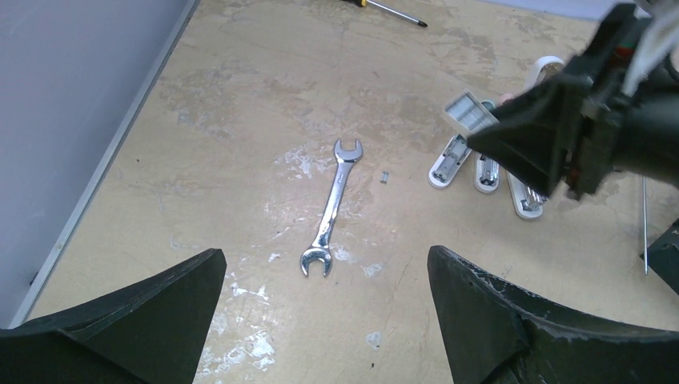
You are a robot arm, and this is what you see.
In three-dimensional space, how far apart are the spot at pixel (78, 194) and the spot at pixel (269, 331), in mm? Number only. 296
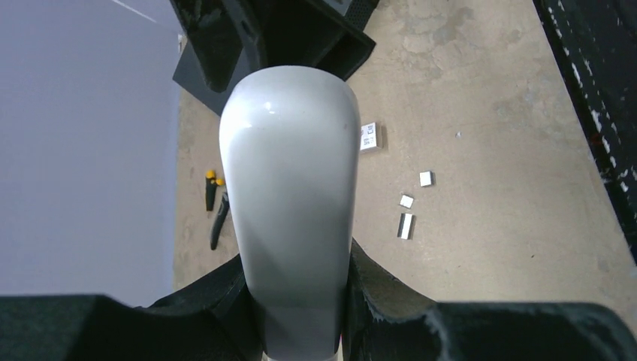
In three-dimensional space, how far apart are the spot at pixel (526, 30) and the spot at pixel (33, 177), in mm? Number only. 755
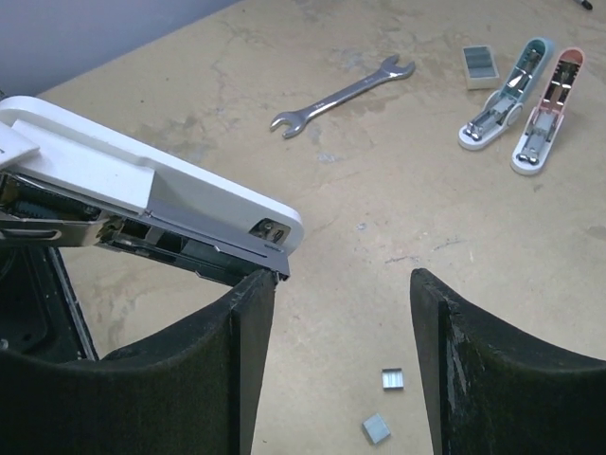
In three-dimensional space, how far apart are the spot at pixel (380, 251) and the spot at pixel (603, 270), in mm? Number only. 169
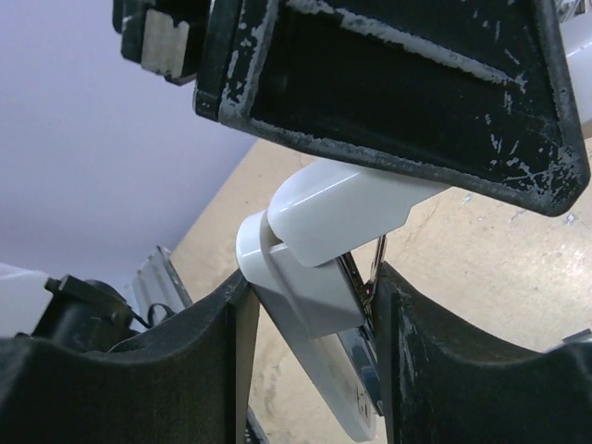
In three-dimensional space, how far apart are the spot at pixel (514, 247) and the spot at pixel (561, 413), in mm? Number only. 225
